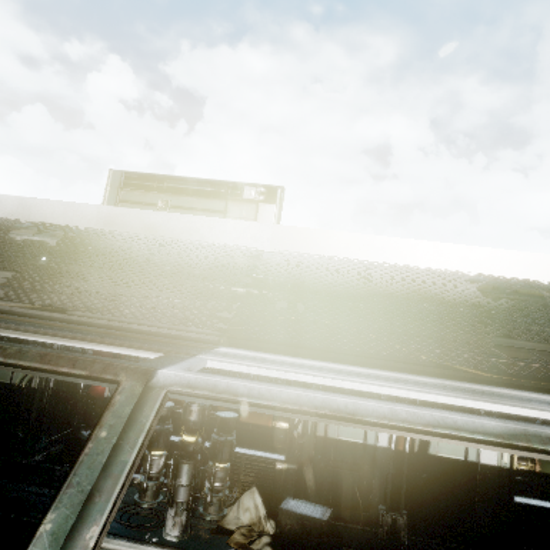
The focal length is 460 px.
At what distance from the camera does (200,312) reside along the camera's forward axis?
294cm

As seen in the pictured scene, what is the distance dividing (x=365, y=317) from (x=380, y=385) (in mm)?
820

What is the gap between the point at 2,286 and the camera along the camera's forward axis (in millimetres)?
3214

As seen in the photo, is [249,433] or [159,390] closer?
[159,390]

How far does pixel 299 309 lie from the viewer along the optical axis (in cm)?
296

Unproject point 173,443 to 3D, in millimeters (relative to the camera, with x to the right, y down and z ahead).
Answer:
(-1913, 3176, 9318)

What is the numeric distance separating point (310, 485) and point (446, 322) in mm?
6877

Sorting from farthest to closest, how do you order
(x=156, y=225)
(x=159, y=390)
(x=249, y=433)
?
(x=249, y=433) > (x=156, y=225) > (x=159, y=390)

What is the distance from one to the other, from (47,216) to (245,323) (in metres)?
2.39

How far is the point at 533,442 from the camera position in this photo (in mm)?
1577

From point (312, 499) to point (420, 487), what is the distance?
197 cm

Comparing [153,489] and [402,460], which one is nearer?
[153,489]

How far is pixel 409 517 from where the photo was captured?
27.9ft

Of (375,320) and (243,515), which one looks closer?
(375,320)

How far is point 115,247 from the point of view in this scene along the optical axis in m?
3.58

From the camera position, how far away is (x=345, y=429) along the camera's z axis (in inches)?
346

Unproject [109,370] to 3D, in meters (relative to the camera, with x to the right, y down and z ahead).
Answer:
(-0.64, 0.36, 1.87)

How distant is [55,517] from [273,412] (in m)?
0.72

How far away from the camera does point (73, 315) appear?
9.87 feet

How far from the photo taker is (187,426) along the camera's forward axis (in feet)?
25.2

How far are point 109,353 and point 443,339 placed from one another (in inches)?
398

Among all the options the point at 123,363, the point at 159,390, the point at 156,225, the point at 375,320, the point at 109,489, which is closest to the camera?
the point at 109,489

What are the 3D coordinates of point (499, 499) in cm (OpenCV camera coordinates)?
(394, 389, 824)
